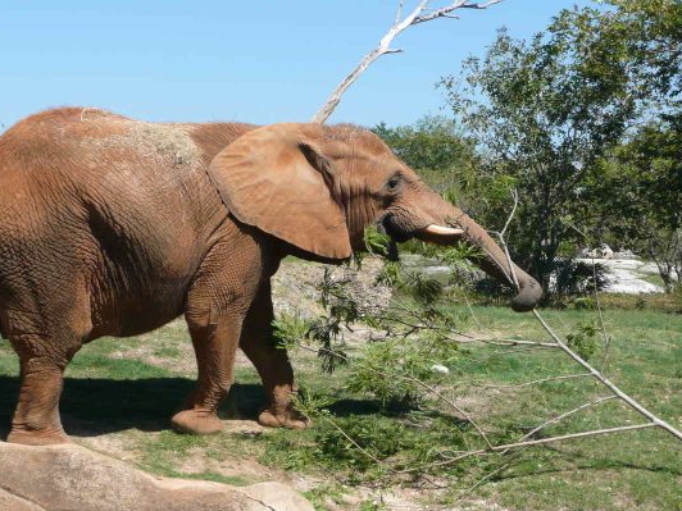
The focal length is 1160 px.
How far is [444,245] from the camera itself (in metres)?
10.6

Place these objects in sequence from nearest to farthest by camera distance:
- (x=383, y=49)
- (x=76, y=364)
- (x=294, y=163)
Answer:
(x=294, y=163) → (x=76, y=364) → (x=383, y=49)

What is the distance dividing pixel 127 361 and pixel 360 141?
4.27 m

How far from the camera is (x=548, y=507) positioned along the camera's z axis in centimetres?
864

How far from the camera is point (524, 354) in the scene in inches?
550

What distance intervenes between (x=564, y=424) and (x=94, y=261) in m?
4.54

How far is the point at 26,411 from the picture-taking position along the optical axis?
9.30 meters

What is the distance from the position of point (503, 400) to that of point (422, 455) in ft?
8.42

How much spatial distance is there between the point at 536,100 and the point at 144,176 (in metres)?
14.1

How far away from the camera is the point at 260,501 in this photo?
6366mm

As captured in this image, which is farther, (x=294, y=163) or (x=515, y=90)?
(x=515, y=90)

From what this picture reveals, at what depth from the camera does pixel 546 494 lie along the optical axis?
8851 millimetres

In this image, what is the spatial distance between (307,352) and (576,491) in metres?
5.71

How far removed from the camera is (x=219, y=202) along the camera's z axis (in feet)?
32.6

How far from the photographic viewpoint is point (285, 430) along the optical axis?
10594 mm

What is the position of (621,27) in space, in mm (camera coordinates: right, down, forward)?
(5157, -4201, 21347)

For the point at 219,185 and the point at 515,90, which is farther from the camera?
the point at 515,90

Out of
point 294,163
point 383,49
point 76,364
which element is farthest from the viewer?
point 383,49

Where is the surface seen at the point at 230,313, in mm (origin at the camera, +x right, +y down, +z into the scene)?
(-953, 496, 10016)

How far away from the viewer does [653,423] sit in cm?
914

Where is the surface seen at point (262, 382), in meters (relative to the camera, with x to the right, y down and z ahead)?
(-0.79, 1.28, 11.75)

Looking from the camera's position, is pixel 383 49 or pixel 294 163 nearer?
pixel 294 163

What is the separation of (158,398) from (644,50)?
13577 mm
